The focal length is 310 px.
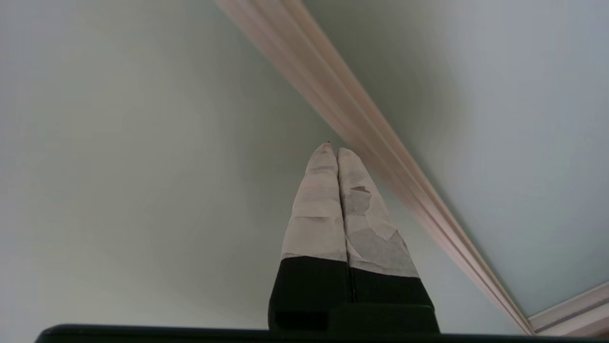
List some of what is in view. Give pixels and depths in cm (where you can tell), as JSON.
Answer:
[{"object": "door glass", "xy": [118, 142]}, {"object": "frame strip", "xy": [381, 133], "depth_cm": 21.7}]

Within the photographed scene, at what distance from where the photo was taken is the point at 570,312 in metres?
0.525

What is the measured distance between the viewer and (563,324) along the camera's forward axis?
1.777 feet

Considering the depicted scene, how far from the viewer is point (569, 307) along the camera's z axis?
1.678 feet
